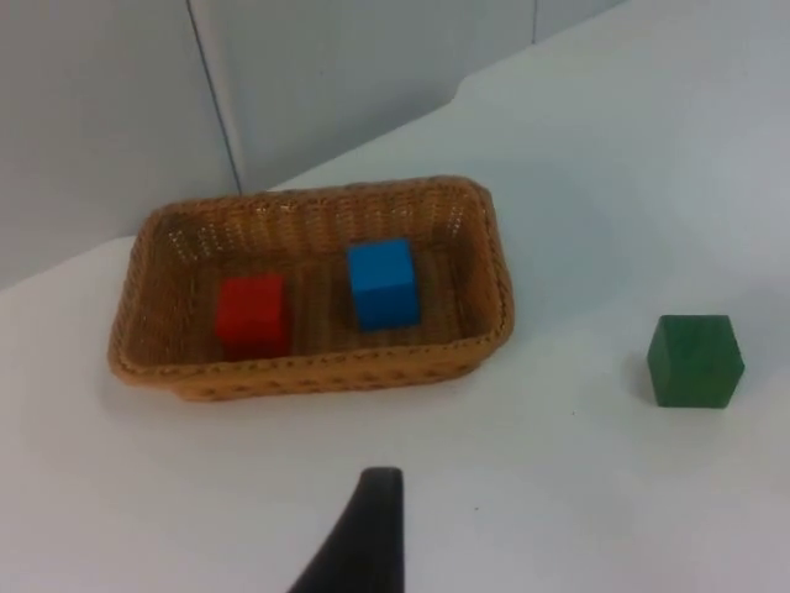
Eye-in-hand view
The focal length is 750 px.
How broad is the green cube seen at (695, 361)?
3 inches

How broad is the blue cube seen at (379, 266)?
2 inches

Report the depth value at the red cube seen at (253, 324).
22 inches

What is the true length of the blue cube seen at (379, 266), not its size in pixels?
3 inches

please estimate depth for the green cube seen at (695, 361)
21 inches

